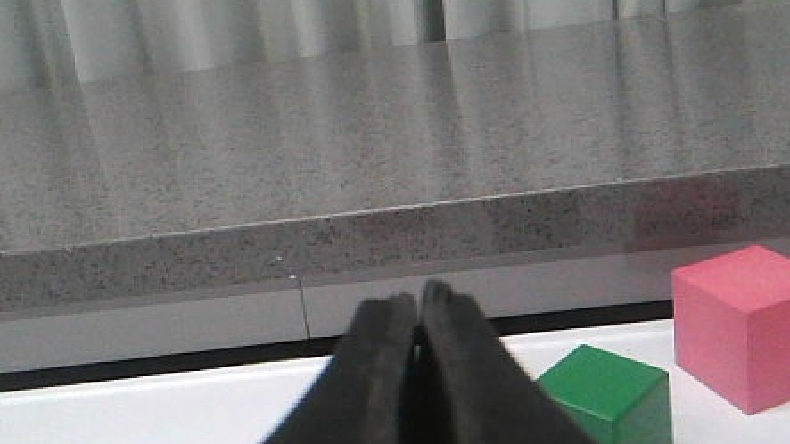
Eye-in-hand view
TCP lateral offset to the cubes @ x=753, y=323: 17.4 centimetres to the right
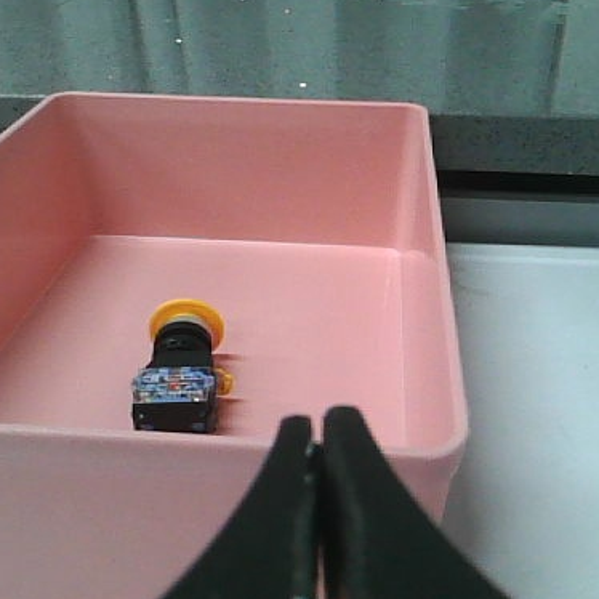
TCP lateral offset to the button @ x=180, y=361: 6.6 centimetres to the left
